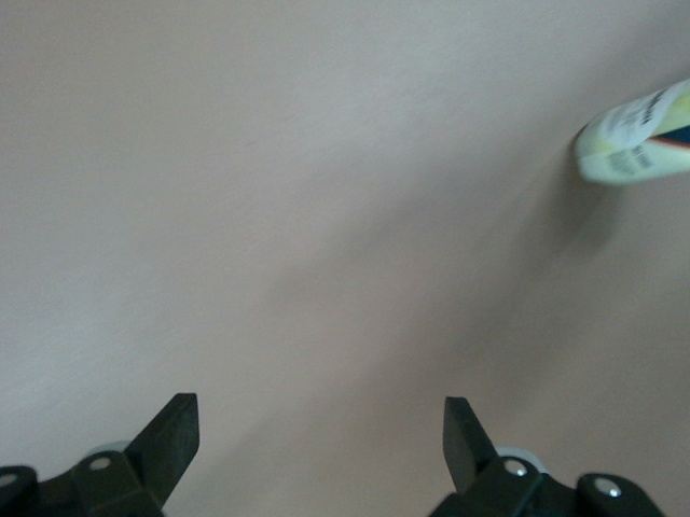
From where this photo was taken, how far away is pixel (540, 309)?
The camera is 16.5 inches from pixel (540, 309).
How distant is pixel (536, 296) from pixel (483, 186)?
I'd say 4.8 inches.
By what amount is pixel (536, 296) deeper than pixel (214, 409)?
Something like 2.8 inches.
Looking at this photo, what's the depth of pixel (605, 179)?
Its depth is about 16.0 inches.
